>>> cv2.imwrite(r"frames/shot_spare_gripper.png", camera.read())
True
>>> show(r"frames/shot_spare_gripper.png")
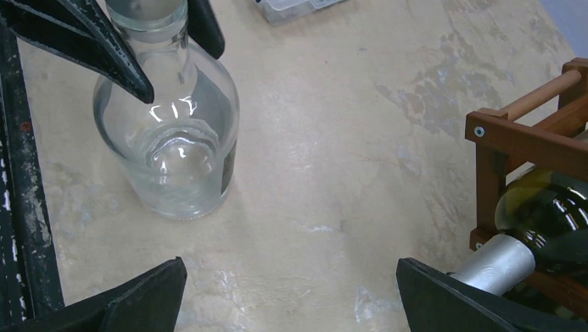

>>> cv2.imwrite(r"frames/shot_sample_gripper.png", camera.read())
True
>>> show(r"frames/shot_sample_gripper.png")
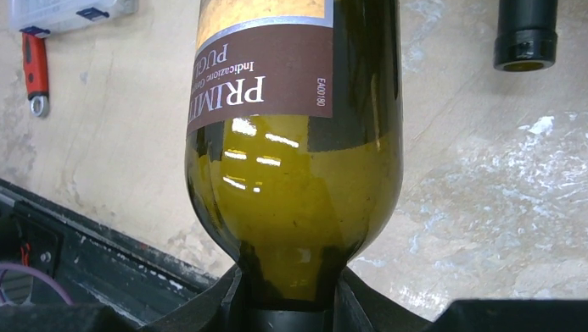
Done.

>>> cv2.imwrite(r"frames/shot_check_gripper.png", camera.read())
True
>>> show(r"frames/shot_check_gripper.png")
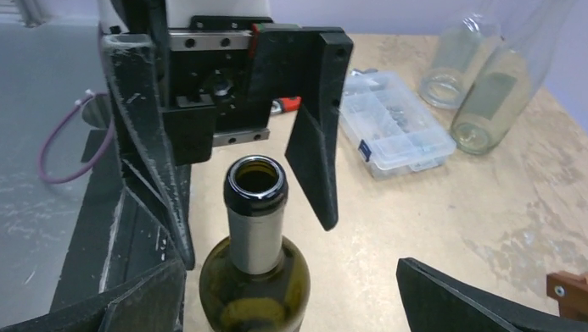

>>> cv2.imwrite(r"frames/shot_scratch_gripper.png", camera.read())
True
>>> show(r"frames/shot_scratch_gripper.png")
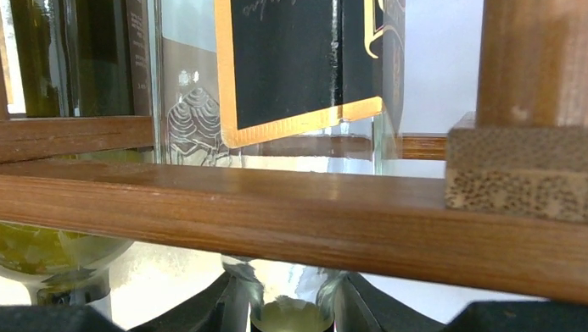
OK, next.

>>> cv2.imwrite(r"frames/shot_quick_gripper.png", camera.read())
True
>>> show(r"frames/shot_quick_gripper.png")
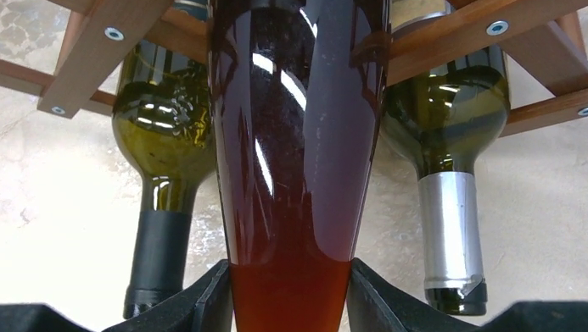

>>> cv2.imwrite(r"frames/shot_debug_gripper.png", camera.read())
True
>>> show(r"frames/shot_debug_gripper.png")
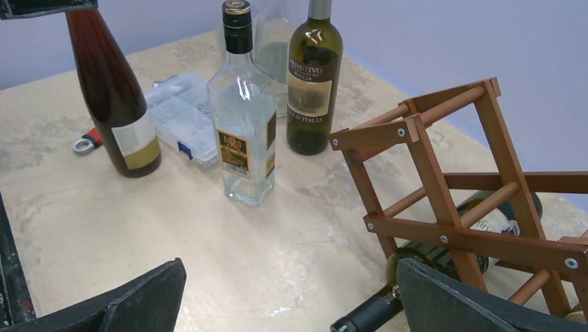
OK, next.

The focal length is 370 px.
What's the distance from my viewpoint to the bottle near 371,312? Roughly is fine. 14 inches
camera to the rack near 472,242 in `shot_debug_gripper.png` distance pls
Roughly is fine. 12 inches
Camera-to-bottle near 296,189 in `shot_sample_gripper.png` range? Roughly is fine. 4 inches
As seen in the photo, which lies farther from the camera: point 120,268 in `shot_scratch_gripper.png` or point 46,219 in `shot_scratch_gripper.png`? point 120,268 in `shot_scratch_gripper.png`
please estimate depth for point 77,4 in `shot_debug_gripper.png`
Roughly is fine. 14 inches
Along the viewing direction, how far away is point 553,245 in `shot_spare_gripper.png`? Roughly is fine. 9 inches
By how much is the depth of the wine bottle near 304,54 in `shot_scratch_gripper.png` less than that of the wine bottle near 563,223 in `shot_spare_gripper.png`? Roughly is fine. 6 inches
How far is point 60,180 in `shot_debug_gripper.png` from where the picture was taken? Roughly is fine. 22 inches
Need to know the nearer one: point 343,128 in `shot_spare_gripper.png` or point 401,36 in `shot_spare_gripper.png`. point 343,128 in `shot_spare_gripper.png`
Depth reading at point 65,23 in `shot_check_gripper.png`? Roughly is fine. 29 inches
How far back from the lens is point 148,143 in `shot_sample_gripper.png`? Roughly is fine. 17 inches
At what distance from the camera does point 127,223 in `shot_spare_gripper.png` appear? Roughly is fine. 13 inches
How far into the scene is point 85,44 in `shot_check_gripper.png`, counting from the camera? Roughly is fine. 28 inches
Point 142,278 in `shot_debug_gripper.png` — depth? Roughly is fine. 4 inches
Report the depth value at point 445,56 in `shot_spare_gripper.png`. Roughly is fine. 19 inches
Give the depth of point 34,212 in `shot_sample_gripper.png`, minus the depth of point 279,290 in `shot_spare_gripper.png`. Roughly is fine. 7 inches
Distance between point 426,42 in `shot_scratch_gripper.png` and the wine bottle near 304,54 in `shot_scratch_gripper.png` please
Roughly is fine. 8 inches
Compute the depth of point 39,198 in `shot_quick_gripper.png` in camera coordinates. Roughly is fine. 12 inches
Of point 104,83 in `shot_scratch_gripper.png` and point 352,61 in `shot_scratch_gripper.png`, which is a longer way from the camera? point 104,83 in `shot_scratch_gripper.png`
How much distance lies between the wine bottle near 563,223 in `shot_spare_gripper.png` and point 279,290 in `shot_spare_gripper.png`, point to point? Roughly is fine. 9 inches
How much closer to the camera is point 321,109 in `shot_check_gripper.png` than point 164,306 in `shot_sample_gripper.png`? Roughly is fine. 7 inches
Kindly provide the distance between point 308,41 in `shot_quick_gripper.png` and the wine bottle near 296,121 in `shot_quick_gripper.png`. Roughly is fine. 1 inch
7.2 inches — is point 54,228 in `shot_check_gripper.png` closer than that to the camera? no
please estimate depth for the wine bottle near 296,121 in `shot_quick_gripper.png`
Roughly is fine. 4 inches
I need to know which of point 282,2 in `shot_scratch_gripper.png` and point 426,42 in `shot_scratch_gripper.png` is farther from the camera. point 426,42 in `shot_scratch_gripper.png`
